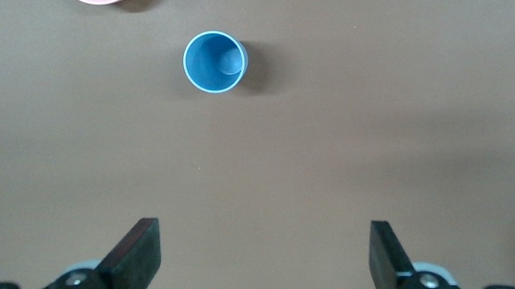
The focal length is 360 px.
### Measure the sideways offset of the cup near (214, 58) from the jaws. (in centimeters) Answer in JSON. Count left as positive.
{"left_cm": 10.5}

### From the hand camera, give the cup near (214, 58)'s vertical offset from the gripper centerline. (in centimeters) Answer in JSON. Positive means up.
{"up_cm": 7.7}

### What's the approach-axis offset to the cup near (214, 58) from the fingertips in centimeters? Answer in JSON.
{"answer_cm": 39.9}

